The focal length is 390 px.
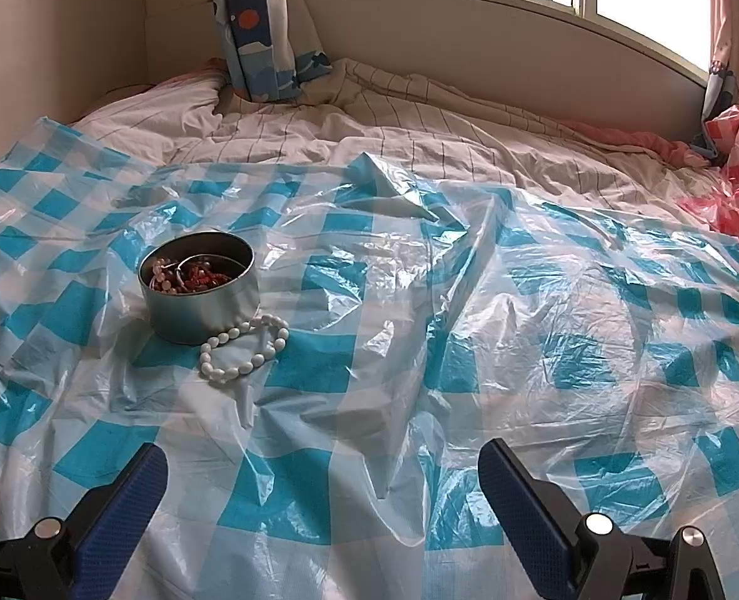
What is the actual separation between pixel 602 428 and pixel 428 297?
0.556 feet

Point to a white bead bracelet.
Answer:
(243, 346)

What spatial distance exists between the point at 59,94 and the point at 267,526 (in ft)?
3.603

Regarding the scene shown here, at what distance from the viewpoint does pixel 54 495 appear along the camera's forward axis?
0.141m

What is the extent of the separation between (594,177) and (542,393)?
67.6 cm

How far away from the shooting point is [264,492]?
17.4 centimetres

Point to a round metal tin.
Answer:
(198, 288)

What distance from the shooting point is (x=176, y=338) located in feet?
0.878

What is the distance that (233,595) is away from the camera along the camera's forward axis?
0.121 meters

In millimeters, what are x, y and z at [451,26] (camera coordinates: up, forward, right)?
(784, 877, 257)

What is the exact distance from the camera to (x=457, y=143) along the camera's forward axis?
2.237 ft

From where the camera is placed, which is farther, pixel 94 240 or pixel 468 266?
pixel 94 240

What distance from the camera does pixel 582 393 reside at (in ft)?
0.772

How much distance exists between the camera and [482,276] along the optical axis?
353mm

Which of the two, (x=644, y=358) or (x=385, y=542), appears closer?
(x=385, y=542)

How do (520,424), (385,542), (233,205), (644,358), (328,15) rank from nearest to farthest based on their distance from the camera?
(385,542), (520,424), (644,358), (233,205), (328,15)

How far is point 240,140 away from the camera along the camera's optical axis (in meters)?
0.688

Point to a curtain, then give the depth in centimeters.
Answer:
(252, 14), 74.2 centimeters

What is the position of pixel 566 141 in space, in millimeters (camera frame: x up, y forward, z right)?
(440, 886, 543)

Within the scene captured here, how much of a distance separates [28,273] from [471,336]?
1.552 ft

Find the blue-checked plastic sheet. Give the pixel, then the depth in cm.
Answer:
(384, 419), 20.2 cm
